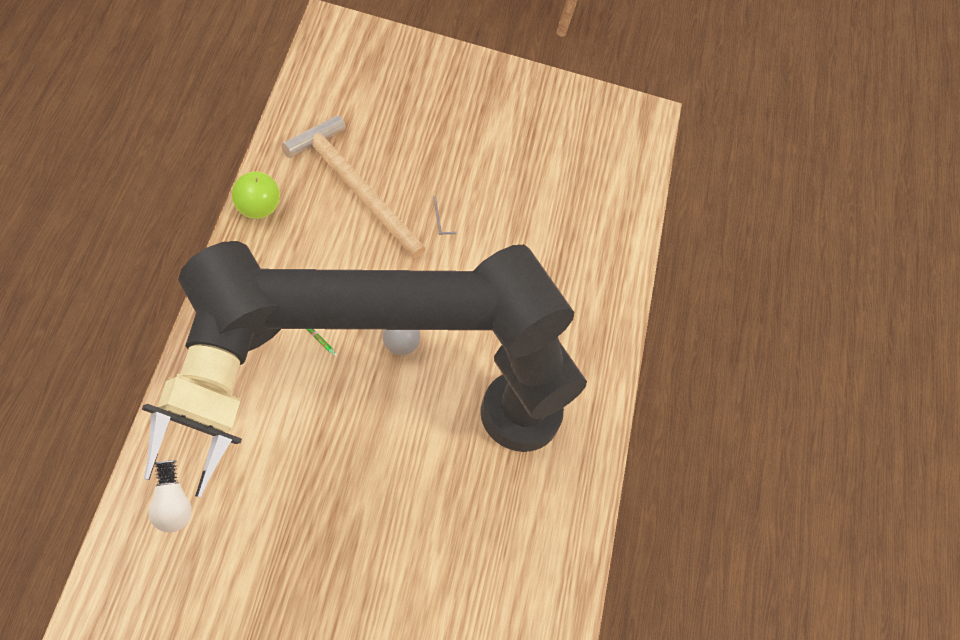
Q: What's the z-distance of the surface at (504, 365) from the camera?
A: 1.65 m
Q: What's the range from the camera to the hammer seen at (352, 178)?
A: 1.92 m
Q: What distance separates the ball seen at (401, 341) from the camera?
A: 1.75 m
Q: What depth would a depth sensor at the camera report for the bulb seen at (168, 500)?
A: 1.29 m
